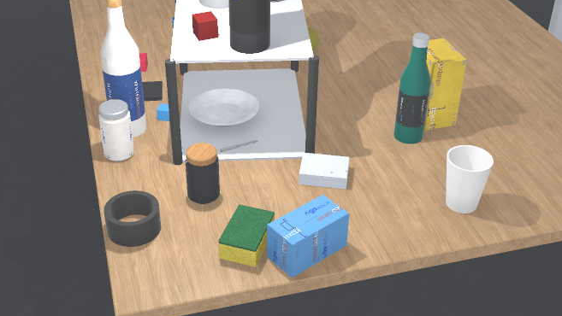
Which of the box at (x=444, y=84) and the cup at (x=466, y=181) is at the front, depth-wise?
The cup
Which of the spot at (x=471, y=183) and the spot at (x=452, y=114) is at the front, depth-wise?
The spot at (x=471, y=183)
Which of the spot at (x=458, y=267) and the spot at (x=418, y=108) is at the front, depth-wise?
The spot at (x=418, y=108)
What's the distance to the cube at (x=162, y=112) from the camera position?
About 1.63 m
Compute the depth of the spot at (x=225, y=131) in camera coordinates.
About 1.60 m
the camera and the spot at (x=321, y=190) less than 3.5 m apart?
Yes
